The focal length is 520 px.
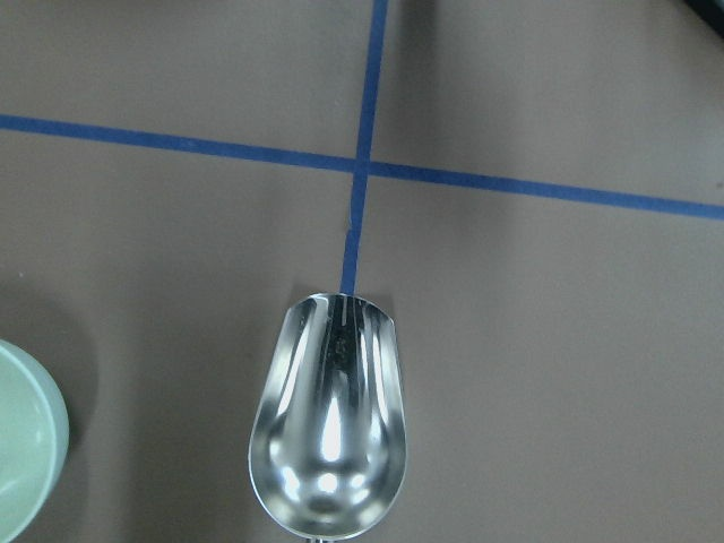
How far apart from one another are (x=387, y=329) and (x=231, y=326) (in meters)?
0.107

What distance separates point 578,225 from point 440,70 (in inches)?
5.77

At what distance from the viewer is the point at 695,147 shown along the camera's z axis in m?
0.375

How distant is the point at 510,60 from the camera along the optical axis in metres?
0.370

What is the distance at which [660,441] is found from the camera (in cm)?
36.9

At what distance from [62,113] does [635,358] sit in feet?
1.415

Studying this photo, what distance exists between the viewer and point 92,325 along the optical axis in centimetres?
35.3

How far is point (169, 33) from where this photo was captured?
36.0 cm

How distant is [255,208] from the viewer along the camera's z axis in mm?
360

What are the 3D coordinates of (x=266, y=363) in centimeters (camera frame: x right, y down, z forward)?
(-6.6, 6.4, 35.8)

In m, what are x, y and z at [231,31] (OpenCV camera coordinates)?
(-0.091, -0.165, 0.362)

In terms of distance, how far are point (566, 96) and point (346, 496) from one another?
0.309m

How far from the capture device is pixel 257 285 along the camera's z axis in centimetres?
35.9

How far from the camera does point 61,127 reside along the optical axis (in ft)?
1.164

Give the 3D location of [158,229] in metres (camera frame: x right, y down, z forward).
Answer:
(-0.139, -0.028, 0.357)

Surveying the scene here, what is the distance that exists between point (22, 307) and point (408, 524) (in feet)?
0.987

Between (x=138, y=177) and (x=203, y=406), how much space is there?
16.3cm

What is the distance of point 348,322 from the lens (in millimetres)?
346
